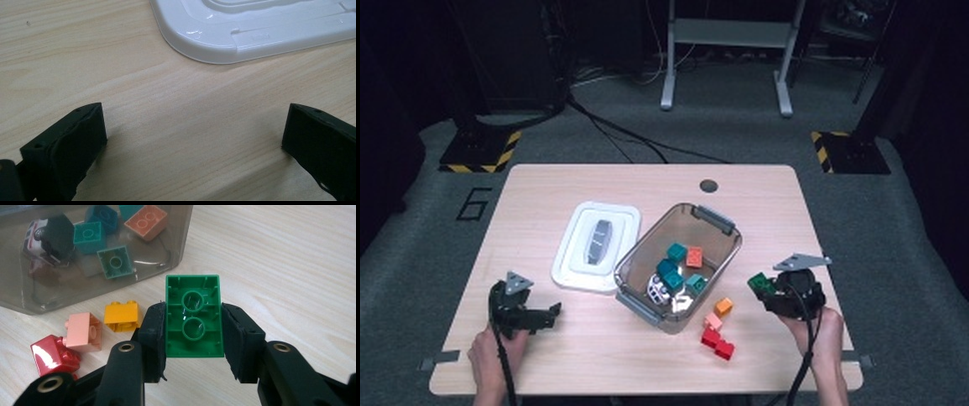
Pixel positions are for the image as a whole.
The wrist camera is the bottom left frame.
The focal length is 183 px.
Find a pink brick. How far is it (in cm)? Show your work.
Location: (84, 331)
Edge pixels: (82, 313), (82, 353)
Size in pixels = 353 - 313 = 40 px
Physical size: about 3.9 cm
Depth = focal length * physical size / size in pixels = 183 * 3.9 / 40 = 17.8 cm
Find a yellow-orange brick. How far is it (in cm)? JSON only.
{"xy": [122, 315], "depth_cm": 17.1}
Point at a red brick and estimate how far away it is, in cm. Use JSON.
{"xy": [53, 355], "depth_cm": 15.6}
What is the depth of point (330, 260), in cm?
23.8
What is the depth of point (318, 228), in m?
0.262
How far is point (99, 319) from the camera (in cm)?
20.3
